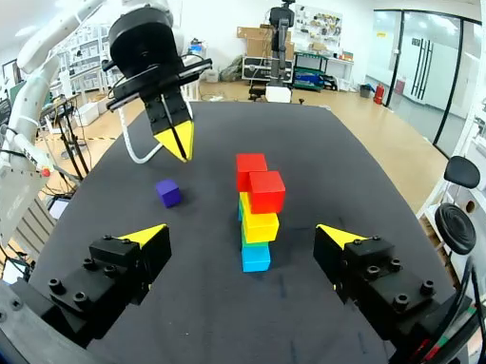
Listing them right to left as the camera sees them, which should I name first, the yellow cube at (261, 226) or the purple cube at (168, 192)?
the yellow cube
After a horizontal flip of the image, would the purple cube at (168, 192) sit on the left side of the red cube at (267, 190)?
no
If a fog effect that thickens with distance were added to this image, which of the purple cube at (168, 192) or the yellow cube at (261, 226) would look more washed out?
the purple cube
